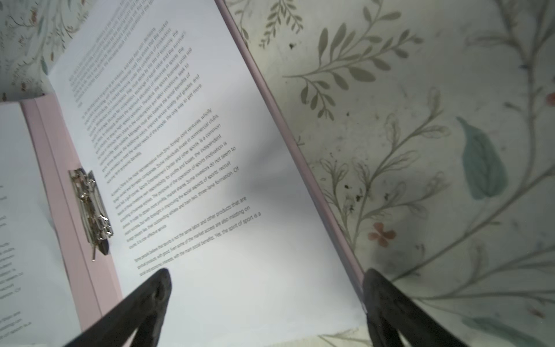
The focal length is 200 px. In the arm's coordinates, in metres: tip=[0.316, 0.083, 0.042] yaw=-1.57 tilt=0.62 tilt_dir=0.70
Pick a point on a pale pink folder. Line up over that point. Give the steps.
Pale pink folder: pixel (93, 277)
Where the gripper would land: (286, 252)
Offset right in the image: about -0.216 m
Offset up in the image: about -0.060 m
Image right, in the arm's axes = (cos(yaw), sin(yaw)) = (cos(-1.57), sin(-1.57)) = (0.001, -1.000)
Image up, in the arm's axes = (-sin(yaw), cos(yaw)) = (1.000, 0.001)
Move = offset right * image right + offset up * image up = -0.216 * (0.001, -1.000) + (-0.060) * (1.000, 0.001) = (-0.060, 0.216) m
Target = tip + move = (0.316, 0.083) + (-0.060, 0.216) = (0.256, 0.299) m
Distance to move = sqrt((-0.060)^2 + 0.216^2) = 0.224 m
Lined up to begin with (within 0.02 m)? 0.224 >= 0.02, so no
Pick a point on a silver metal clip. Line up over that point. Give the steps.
Silver metal clip: pixel (95, 219)
Where the gripper would land: (286, 252)
Offset right in the image: about -0.215 m
Offset up in the image: about -0.002 m
Image right, in the arm's axes = (cos(yaw), sin(yaw)) = (cos(-1.57), sin(-1.57)) = (0.001, -1.000)
Image up, in the arm's axes = (-sin(yaw), cos(yaw)) = (1.000, 0.001)
Move = offset right * image right + offset up * image up = -0.215 * (0.001, -1.000) + (-0.002) * (1.000, 0.001) = (-0.002, 0.215) m
Target = tip + move = (0.316, 0.083) + (-0.002, 0.215) = (0.314, 0.298) m
Distance to move = sqrt((-0.002)^2 + 0.215^2) = 0.215 m
Lined up to begin with (within 0.02 m)? 0.215 >= 0.02, so no
